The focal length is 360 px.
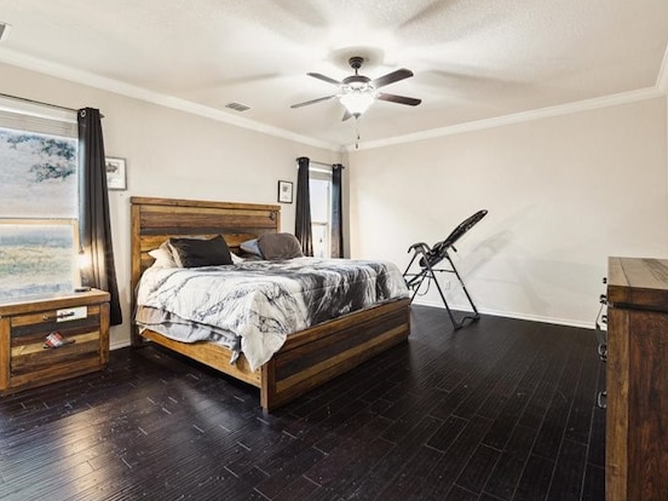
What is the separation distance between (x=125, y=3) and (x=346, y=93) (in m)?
1.59

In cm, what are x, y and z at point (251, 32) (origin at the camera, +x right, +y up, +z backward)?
(-60, 161, -264)

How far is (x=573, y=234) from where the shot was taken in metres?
4.18

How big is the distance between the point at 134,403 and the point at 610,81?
503 centimetres

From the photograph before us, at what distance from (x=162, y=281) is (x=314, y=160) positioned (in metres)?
3.32

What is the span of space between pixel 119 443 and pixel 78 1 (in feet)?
8.94

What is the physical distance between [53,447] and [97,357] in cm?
115

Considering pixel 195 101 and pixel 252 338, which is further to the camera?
pixel 195 101

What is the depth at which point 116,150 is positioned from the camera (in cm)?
372

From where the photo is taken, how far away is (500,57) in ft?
9.65

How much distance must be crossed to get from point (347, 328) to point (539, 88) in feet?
10.3

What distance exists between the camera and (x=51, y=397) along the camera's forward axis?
2682 millimetres

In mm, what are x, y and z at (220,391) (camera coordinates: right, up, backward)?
(-843, -1059, -2767)

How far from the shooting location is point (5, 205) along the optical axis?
10.3 feet

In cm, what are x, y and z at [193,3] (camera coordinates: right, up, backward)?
(-90, 159, -232)

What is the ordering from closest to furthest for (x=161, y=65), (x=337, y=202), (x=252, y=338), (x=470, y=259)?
(x=252, y=338), (x=161, y=65), (x=470, y=259), (x=337, y=202)

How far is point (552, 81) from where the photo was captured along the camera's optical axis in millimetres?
3421

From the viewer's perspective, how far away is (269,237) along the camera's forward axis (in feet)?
15.1

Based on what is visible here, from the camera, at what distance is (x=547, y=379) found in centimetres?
281

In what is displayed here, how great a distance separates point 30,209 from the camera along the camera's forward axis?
10.7 feet

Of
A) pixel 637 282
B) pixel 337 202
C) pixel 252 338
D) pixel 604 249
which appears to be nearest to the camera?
pixel 637 282

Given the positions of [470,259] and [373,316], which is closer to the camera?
[373,316]

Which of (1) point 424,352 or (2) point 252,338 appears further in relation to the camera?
(1) point 424,352
